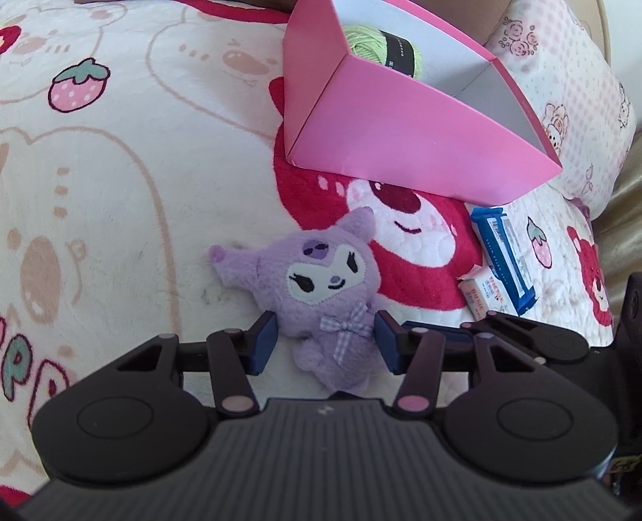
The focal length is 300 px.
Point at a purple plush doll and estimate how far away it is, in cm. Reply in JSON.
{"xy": [319, 279], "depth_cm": 15.7}
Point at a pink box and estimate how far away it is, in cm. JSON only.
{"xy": [460, 132], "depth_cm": 19.4}
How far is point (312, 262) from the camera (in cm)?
16.1
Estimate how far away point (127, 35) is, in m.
0.200
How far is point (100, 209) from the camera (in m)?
0.143
